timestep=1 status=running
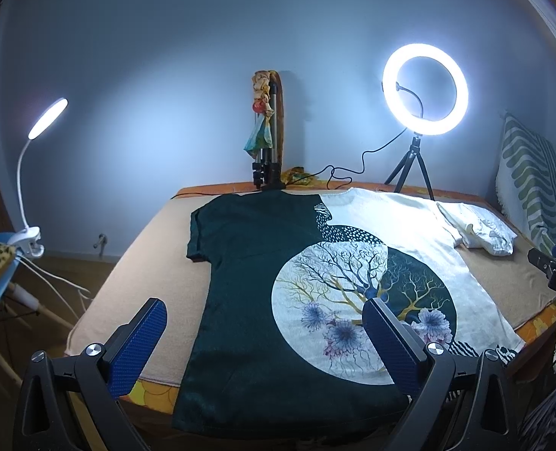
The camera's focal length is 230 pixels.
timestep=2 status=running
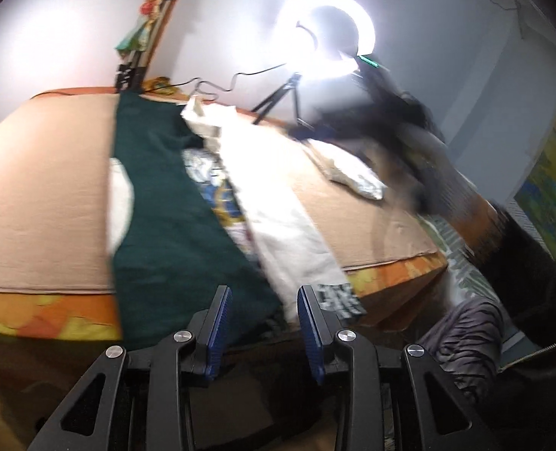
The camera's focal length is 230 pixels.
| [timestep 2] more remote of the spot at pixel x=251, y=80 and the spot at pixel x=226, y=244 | the spot at pixel x=251, y=80 |
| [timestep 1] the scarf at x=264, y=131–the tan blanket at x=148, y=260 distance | 38.1 cm |
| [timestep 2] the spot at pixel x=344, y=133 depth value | 18.4 cm |
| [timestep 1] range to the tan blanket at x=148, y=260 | 36.0 cm |
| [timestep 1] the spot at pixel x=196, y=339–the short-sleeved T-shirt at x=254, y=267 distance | 13.9 cm |
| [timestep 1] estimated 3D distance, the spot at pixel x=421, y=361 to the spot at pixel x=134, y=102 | 75.6 cm |
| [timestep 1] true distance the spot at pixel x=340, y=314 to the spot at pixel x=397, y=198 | 38.6 cm |
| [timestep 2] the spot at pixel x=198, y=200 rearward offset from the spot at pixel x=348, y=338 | 16.1 cm |
